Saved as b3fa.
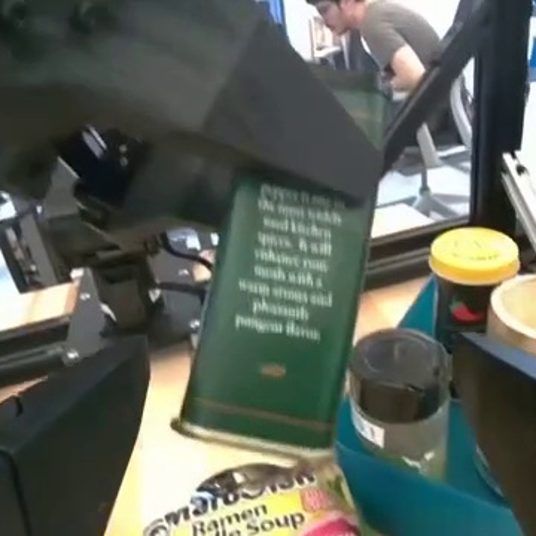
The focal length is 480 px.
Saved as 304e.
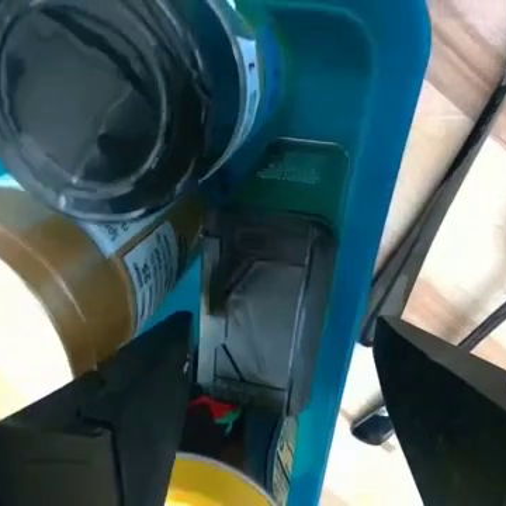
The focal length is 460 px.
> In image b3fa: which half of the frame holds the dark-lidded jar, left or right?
right
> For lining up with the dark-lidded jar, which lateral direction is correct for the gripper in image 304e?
left
